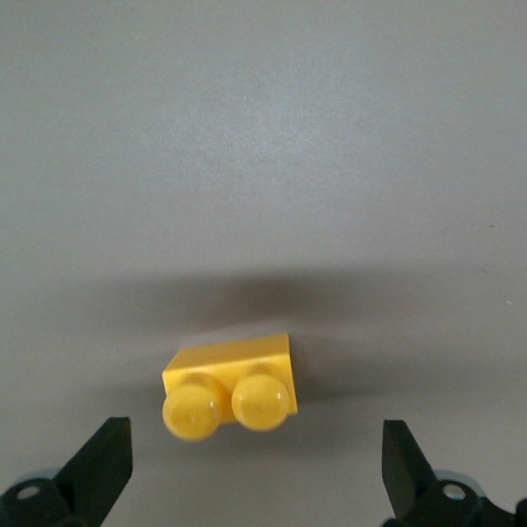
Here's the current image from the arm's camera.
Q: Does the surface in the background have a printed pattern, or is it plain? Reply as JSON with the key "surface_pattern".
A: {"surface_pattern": "plain"}
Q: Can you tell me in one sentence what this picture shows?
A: A yellow toy brick with two round studs rests on a plain grey surface, with two black gripper fingers at the bottom of the view.
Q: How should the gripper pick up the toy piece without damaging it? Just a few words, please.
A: Gently pinch its opposite sides
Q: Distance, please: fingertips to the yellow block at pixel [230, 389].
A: 48 millimeters.
